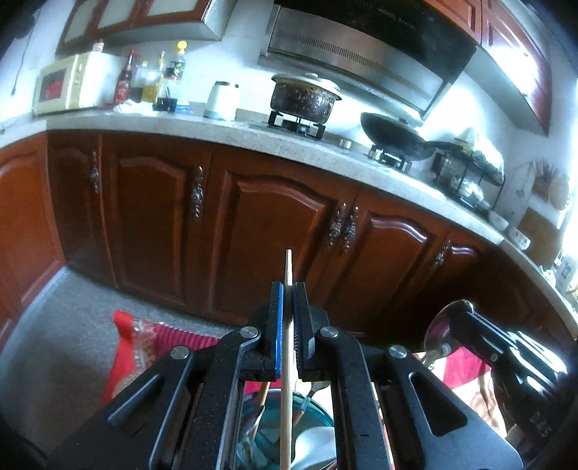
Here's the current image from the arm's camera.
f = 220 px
[request] How far is the spot at (295, 134) from where the picture was taken? Tell me briefly.
[reply] 632 mm, roughly.
[request] I want to know how far the spot at (350, 87) is from the spot at (272, 85). Tell me briefly.
[reply] Straight line: 373 mm.
[request] Is the spot at (164, 64) set back farther from the camera than the spot at (189, 70)? (yes/no)
[reply] no
